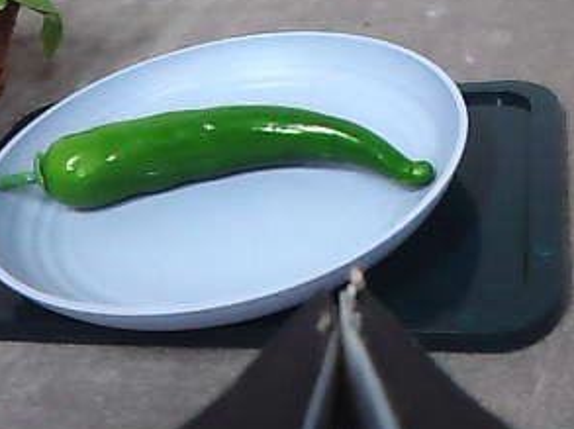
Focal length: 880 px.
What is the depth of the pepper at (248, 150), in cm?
35.9
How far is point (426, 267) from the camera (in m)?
0.319
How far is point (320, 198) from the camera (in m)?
0.356
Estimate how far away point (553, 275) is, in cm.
29.9
